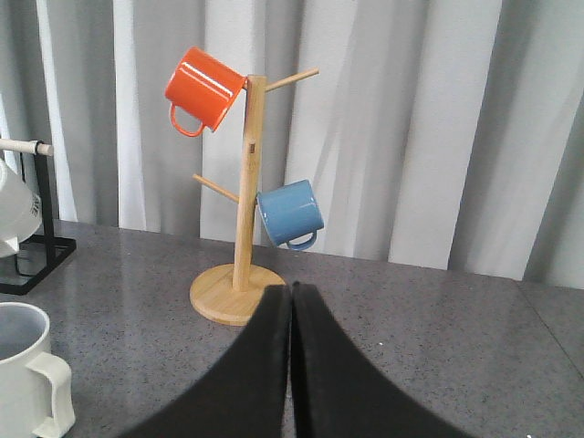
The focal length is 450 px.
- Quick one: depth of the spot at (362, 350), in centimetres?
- 52.9 cm
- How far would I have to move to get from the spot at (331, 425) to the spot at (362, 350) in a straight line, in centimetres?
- 49.8 cm
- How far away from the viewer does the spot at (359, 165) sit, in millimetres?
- 677 mm
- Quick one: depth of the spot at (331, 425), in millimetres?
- 58 mm
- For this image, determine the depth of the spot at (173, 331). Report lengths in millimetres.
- 524 mm
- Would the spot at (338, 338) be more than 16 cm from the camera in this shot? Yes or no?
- no
